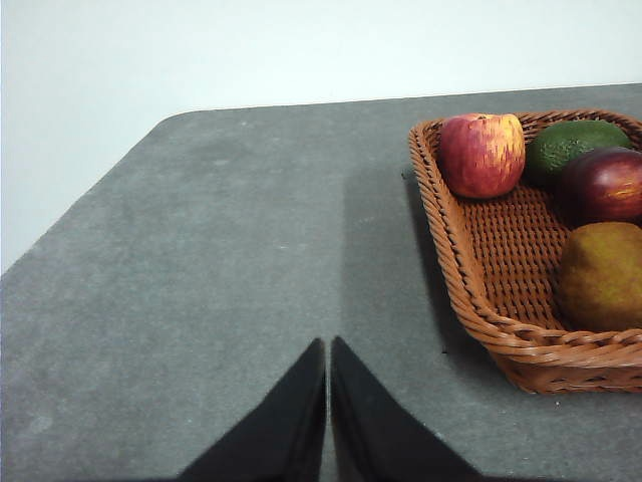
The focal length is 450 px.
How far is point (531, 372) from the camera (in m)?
0.224
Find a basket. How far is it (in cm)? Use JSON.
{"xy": [498, 245], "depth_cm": 33.9}
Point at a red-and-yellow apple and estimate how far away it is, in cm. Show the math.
Pixel: (483, 150)
Opposite edges: (481, 113), (481, 198)
Size in the image = 198 - 113 = 85 px
Real size ≈ 6.8 cm
Depth = focal length * real size / size in the image = 450 * 6.8 / 85 = 36.0 cm
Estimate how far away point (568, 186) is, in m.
0.342
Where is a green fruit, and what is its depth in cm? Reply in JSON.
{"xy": [563, 141], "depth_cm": 37.4}
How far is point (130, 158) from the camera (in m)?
0.579
